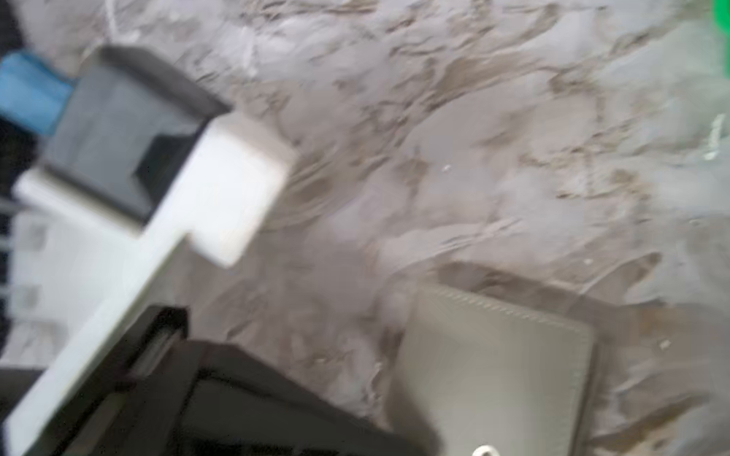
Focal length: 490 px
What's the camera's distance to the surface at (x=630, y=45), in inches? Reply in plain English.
The surface at (x=630, y=45) sits about 7.6 inches away.

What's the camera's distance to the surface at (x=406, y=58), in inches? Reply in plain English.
The surface at (x=406, y=58) sits about 9.9 inches away.

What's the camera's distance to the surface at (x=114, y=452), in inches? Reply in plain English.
The surface at (x=114, y=452) sits about 4.9 inches away.

